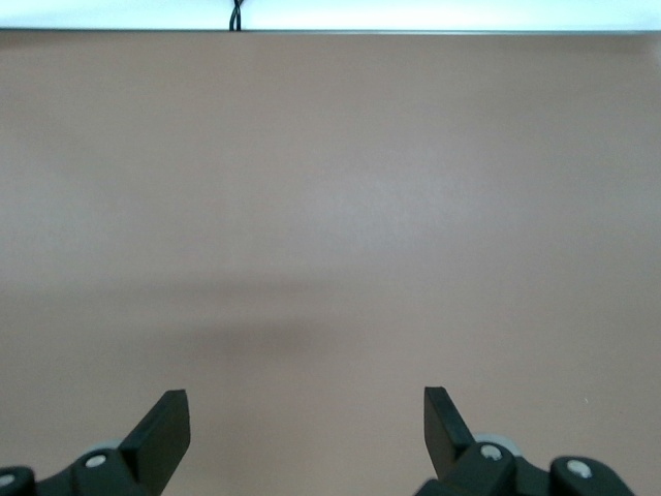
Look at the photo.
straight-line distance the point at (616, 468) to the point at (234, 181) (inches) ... 29.1
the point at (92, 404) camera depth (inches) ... 24.8
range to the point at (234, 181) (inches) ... 24.2
